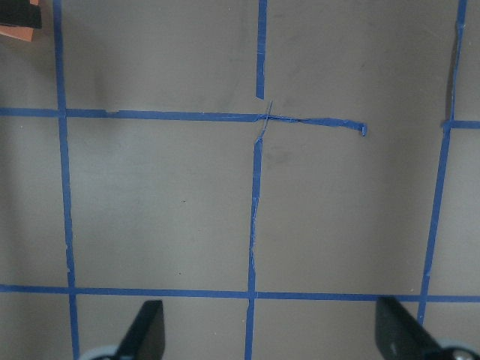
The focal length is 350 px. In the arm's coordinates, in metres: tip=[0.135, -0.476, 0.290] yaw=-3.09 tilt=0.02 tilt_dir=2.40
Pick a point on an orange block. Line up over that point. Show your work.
Orange block: at (20, 33)
Going straight down, the gripper lands at: (249, 199)
Error right in the image: about -0.261 m
Error up in the image: about 0.204 m
Image right, in the arm's axes = (cos(yaw), sin(yaw)) = (cos(-3.09), sin(-3.09)) = (-0.999, -0.052)
Image up, in the arm's axes = (-sin(yaw), cos(yaw)) = (0.052, -0.999)
Move = error right * image right + error up * image up = -0.261 * (-0.999, -0.052) + 0.204 * (0.052, -0.999) = (0.271, -0.190) m
Goal = tip + move = (0.135, -0.476) + (0.271, -0.190) = (0.406, -0.666) m
Distance to move = sqrt(0.271^2 + (-0.190)^2) = 0.331 m
Lined up already (within 0.02 m)? 0.331 >= 0.02, so no
